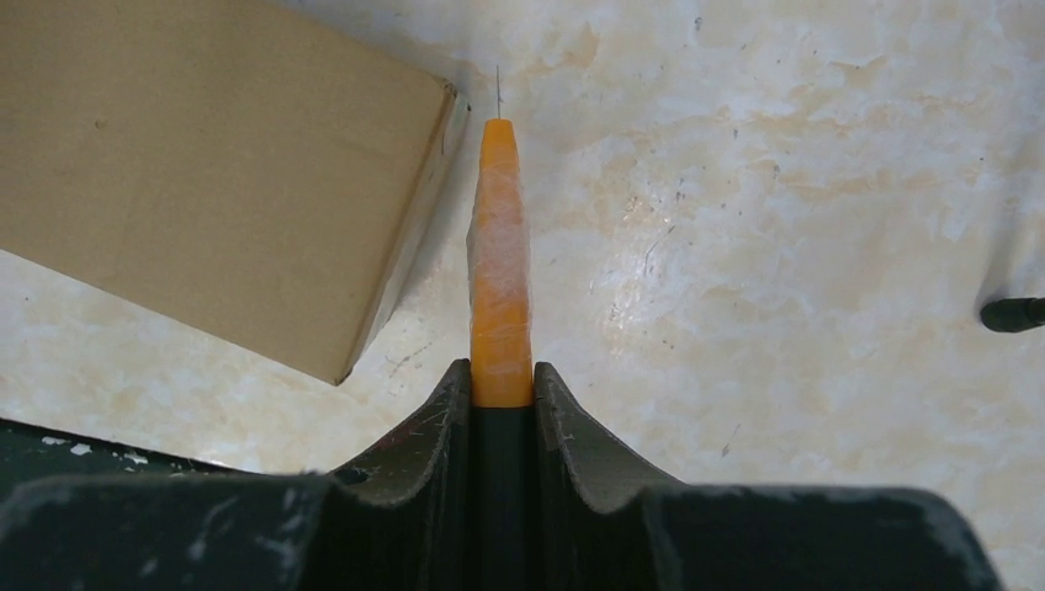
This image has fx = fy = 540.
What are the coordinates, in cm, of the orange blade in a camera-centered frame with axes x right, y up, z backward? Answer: (-0.7, 1.6, -14.5)
